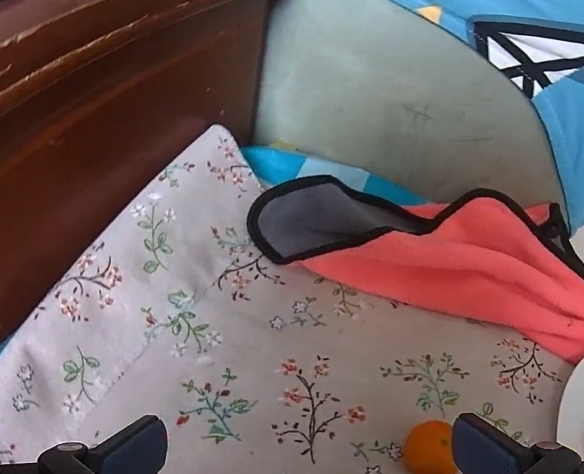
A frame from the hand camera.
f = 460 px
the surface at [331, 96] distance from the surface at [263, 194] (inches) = 5.0
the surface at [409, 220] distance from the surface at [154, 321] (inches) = 7.5
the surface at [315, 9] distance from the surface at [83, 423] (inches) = 13.4
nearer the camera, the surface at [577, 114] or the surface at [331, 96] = surface at [577, 114]
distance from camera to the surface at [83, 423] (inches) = 8.4
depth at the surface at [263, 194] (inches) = 12.8
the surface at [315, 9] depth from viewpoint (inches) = 13.7
